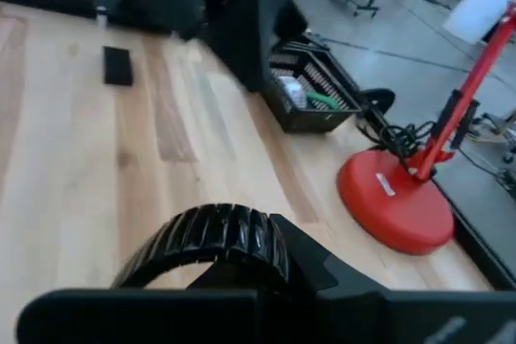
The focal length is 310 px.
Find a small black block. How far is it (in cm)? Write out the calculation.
Location: (117, 56)
Edge pixels: (104, 66), (131, 66)
Size in the image = 131 − 104 = 27 px
Physical size ≈ 3.1 cm
Distance from the camera = focal length × physical size ÷ size in the image = 310 × 3.1 ÷ 27 = 35.6 cm
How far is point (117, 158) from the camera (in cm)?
30.7
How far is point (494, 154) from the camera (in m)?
2.76
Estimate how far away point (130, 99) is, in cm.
37.1
